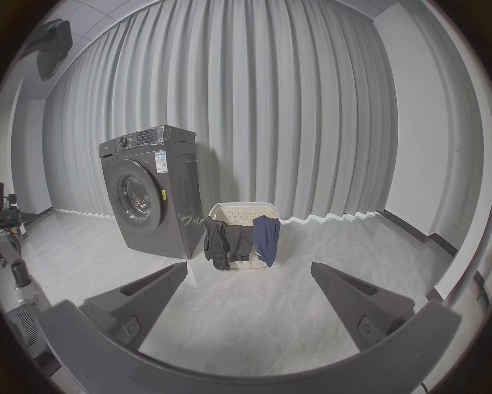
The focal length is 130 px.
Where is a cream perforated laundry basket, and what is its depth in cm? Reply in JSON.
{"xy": [241, 214], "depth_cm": 91.4}
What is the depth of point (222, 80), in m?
0.886
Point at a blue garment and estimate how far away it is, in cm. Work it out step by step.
Location: (265, 227)
Edges: (252, 239), (277, 242)
Size in the image = sqrt((277 - 252)^2 + (242 - 239)^2) = 25 px
Actual size ≈ 12.1 cm
Distance from the camera = focal length * actual size / size in the image = 130 * 12.1 / 25 = 62.9 cm
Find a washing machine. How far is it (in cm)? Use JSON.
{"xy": [149, 167], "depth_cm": 61.2}
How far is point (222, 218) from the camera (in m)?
0.908
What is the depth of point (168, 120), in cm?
103.4
